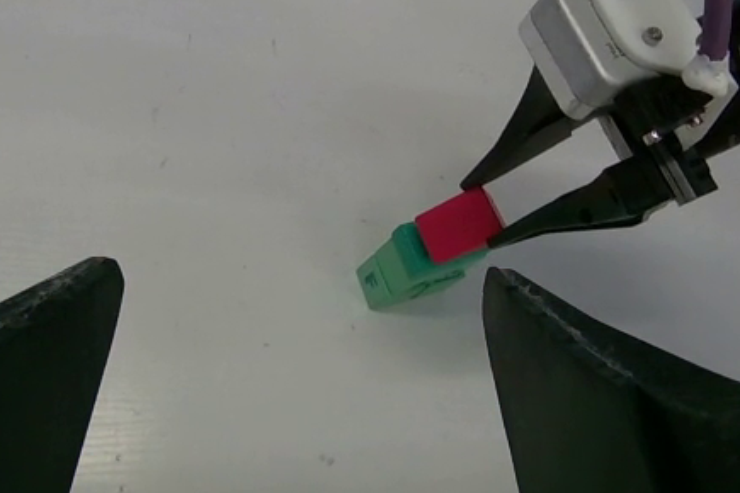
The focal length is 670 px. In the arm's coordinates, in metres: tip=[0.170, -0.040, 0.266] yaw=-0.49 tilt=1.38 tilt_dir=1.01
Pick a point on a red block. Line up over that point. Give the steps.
Red block: at (455, 230)
Spot straight below the gripper: (156, 438)
Error right in the image ≈ 0.137 m
Error up in the image ≈ 0.105 m
Image right, in the arm's axes = (cos(yaw), sin(yaw)) = (cos(-0.49), sin(-0.49)) = (0.882, -0.471)
Image up, in the arm's axes = (-sin(yaw), cos(yaw)) = (0.471, 0.882)
Move = error right * image right + error up * image up = 0.137 * (0.882, -0.471) + 0.105 * (0.471, 0.882) = (0.170, 0.028) m
Goal = tip + move = (0.170, -0.040) + (0.170, 0.028) = (0.340, -0.012) m
Distance to move = sqrt(0.170^2 + 0.028^2) = 0.172 m
Lined up already (within 0.02 m)? 0.172 >= 0.02, so no
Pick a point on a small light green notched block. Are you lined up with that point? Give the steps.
Small light green notched block: at (398, 274)
Spot straight below the gripper: (156, 438)
Error right in the image ≈ 0.125 m
Error up in the image ≈ 0.094 m
Image right, in the arm's axes = (cos(yaw), sin(yaw)) = (cos(-0.49), sin(-0.49)) = (0.882, -0.471)
Image up, in the arm's axes = (-sin(yaw), cos(yaw)) = (0.471, 0.882)
Move = error right * image right + error up * image up = 0.125 * (0.882, -0.471) + 0.094 * (0.471, 0.882) = (0.155, 0.024) m
Goal = tip + move = (0.170, -0.040) + (0.155, 0.024) = (0.325, -0.016) m
Distance to move = sqrt(0.155^2 + 0.024^2) = 0.157 m
Lined up (within 0.02 m)? 0.157 >= 0.02, so no
